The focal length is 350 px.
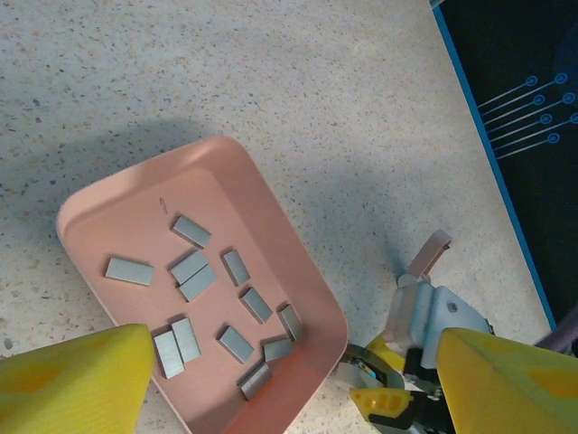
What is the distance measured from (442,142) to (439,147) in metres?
0.018

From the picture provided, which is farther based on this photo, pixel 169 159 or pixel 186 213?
pixel 186 213

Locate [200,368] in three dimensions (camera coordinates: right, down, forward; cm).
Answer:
(-5.8, 10.1, 23.2)

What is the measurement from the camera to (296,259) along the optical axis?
0.267 meters

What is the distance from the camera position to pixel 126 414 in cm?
8.1

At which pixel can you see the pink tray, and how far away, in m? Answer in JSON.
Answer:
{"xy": [218, 193], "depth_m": 0.276}

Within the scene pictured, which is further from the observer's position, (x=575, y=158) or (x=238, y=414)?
(x=575, y=158)

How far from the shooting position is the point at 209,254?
0.847 feet

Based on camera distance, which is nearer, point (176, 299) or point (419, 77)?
point (176, 299)

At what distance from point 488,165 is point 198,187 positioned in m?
0.568

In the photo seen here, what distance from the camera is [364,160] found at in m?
0.408

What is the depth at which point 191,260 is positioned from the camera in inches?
9.59

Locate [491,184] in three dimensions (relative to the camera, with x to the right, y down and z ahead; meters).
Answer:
(0.361, -0.056, 0.621)

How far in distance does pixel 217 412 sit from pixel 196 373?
3.0 cm

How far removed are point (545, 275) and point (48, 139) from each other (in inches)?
30.86

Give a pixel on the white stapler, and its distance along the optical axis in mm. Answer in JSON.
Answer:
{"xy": [433, 312], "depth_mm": 196}

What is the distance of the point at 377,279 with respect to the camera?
367 millimetres

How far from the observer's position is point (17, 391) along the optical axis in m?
0.061

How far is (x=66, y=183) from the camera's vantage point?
0.705 ft
